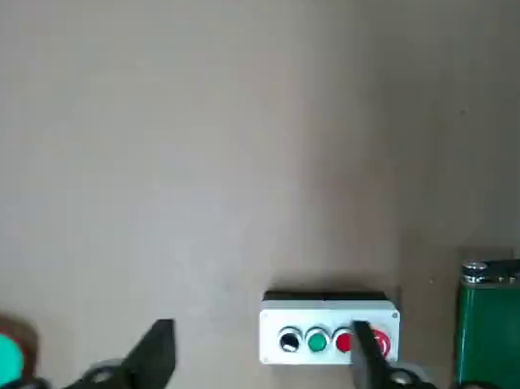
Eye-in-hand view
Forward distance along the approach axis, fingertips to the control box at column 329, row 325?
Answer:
around 28.7 centimetres
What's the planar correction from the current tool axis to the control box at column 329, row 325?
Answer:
5.7 centimetres to the right; 12.6 centimetres down
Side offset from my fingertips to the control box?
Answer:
5.7 centimetres to the right
